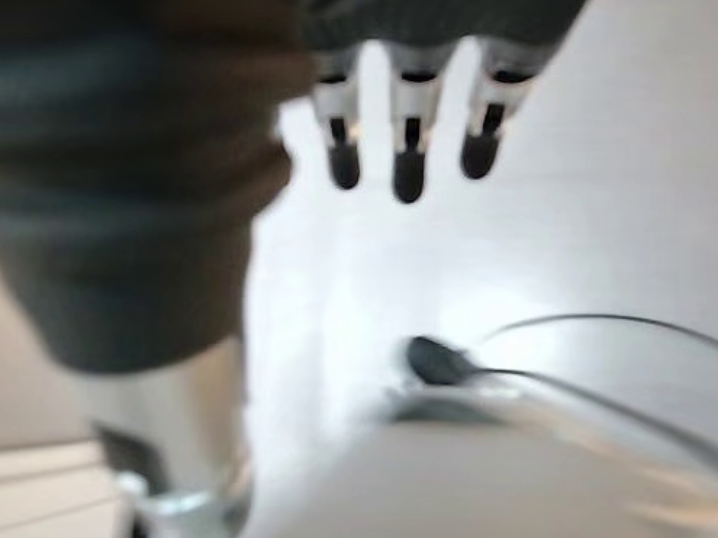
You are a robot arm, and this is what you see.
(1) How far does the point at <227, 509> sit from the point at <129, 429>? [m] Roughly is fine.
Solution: 0.03m
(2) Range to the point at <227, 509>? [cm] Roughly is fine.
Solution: 9cm
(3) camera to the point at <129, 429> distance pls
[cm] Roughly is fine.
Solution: 7cm
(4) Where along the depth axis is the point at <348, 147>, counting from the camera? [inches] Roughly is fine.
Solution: 7in
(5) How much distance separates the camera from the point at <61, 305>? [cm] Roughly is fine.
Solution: 6cm
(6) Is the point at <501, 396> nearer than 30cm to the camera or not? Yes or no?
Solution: No
